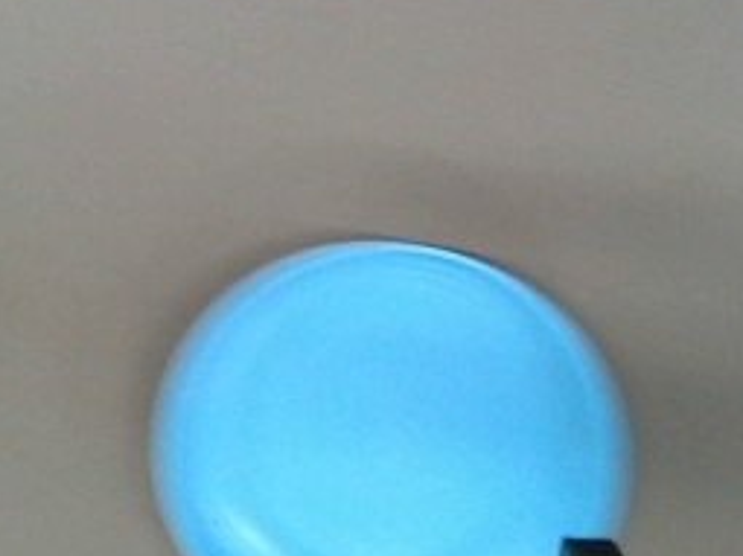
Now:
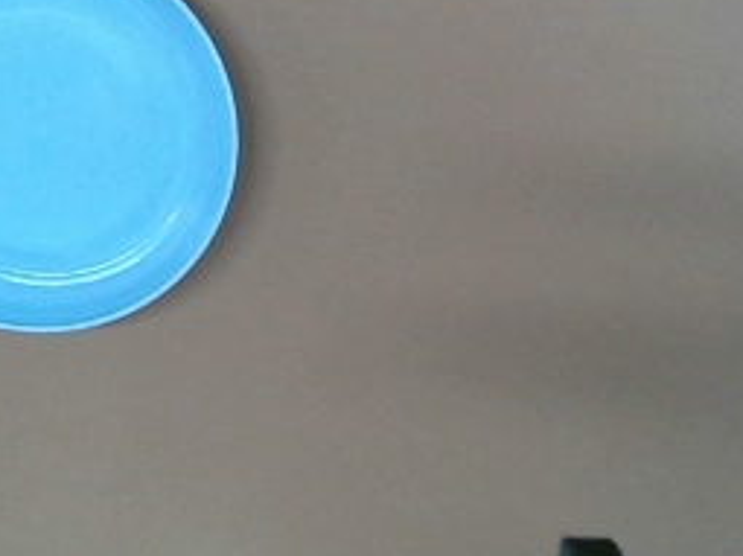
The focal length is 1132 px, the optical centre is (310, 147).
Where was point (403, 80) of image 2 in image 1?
out of view
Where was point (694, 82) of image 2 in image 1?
out of view
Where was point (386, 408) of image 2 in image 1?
out of view
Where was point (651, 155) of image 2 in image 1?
out of view
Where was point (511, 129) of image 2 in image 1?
out of view
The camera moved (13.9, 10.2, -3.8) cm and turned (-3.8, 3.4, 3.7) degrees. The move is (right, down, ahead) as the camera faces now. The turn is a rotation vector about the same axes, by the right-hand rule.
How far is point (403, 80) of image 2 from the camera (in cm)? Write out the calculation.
Match in image 1: out of view, so can't triangulate
Depth ≈ 54.9 cm
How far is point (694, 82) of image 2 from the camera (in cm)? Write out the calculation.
Match in image 1: out of view, so can't triangulate
Depth ≈ 54.9 cm
